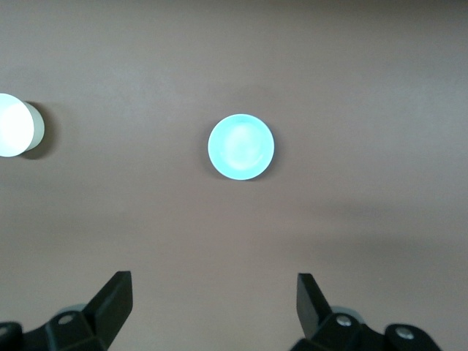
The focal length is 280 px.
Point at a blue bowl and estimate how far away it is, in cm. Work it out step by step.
Location: (240, 147)
Edge pixels: (208, 147), (274, 147)
Size in pixels = 274 - 208 = 66 px
True size ≈ 12.5 cm
Depth = focal length × true size / size in pixels = 280 × 12.5 / 66 = 53.0 cm
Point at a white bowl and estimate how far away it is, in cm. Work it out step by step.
Location: (16, 125)
Edge pixels: (22, 101), (22, 153)
Size in pixels = 153 - 101 = 52 px
True size ≈ 9.8 cm
Depth = focal length × true size / size in pixels = 280 × 9.8 / 52 = 52.8 cm
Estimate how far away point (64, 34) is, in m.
0.55
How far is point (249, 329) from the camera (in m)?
0.61
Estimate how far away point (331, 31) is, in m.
0.52
